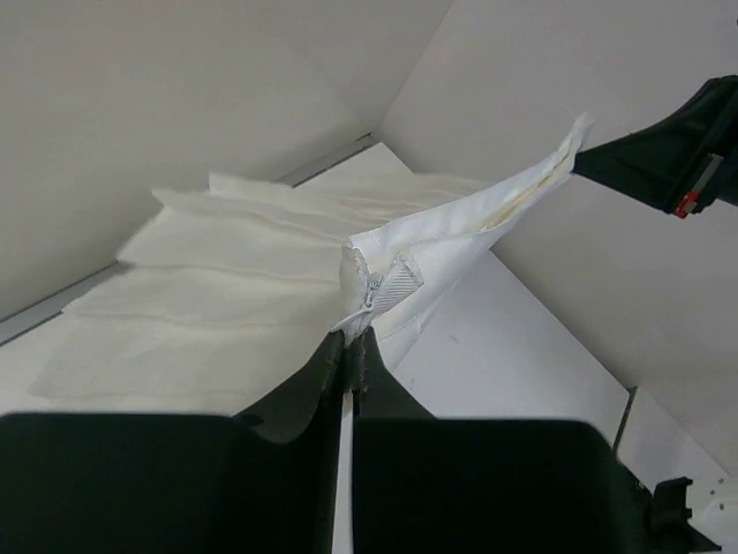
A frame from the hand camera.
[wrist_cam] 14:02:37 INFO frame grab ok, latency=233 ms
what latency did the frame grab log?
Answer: 233 ms
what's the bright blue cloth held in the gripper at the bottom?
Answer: it's white, not blue
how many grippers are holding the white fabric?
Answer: two
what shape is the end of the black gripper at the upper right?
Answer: tapers to a narrow tip
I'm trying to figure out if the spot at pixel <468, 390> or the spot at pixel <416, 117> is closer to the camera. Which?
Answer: the spot at pixel <468, 390>
